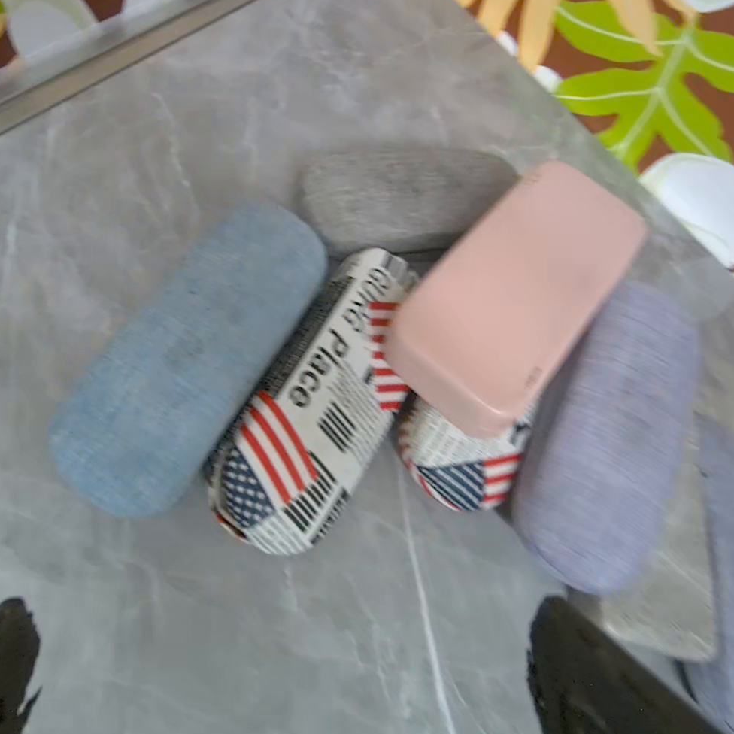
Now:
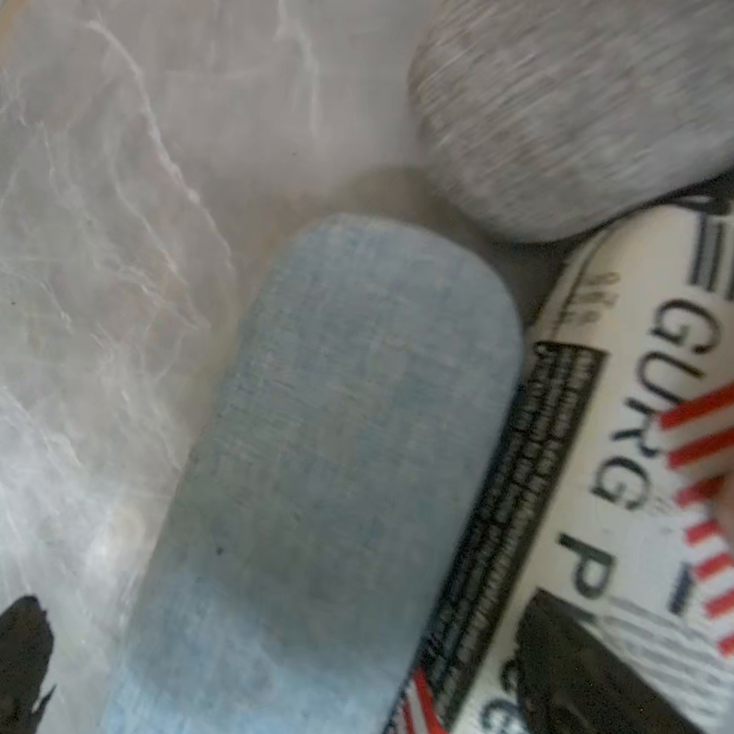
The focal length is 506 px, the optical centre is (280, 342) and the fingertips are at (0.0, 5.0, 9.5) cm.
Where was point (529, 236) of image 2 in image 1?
[332, 241]
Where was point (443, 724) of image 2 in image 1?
[272, 396]
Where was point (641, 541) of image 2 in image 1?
[358, 345]
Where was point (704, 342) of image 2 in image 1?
[384, 284]
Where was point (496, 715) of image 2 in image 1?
[296, 392]
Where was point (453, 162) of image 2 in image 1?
[311, 205]
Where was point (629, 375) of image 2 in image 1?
[360, 285]
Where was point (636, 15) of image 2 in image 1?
[376, 184]
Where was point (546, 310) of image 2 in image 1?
[334, 271]
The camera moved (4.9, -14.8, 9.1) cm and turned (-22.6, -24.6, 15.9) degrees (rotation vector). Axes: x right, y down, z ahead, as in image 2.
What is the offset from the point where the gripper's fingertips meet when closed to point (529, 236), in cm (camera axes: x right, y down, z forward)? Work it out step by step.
Same point in image 1: (332, 241)
Lens distortion: small
With the camera's turn undone = (332, 241) rotated by (22.6, 24.6, -15.9) degrees = (537, -90)
Disparity in y = -90 - 236 = -326 px
Pixels from centre = -90 - 342 = -432 px
Depth = (focal length · move down - pixels from centre · move ahead) / disparity = (506 · (-14.8) - (-432) · 9.1) / (-326) = (-7488.8 - (-3931.2)) / (-326) = -3557.6 / (-326) = 10.9 cm
Right of the camera ≈ 5.4 cm
Down from the camera ≈ -2.1 cm
From the fingertips = (right, down, depth) - fingertips = (5.4, -2.1, 10.9) - (0.0, 5.0, 9.5) = (5.4, -7.1, 1.4) cm
Between the fingers? no
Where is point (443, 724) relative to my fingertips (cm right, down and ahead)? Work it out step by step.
Same point in image 1: (272, 396)
Lens distortion: small
With the camera's turn undone = (272, 396) rotated by (22.6, 24.6, -15.9) degrees = (494, 153)
Disparity in y = 153 - 724 = -571 px
Pixels from centre = 153 - 342 = -189 px
Depth = (focal length · move down - pixels from centre · move ahead) / disparity = (506 · (-14.8) - (-189) · 9.1) / (-571) = (-7488.8 - (-1719.9)) / (-571) = -5768.9 / (-571) = 10.1 cm
Right of the camera ≈ 3.3 cm
Down from the camera ≈ 7.1 cm
From the fingertips = (right, down, depth) - fingertips = (3.3, 7.1, 10.1) - (0.0, 5.0, 9.5) = (3.3, 2.1, 0.6) cm
Between the fingers? no
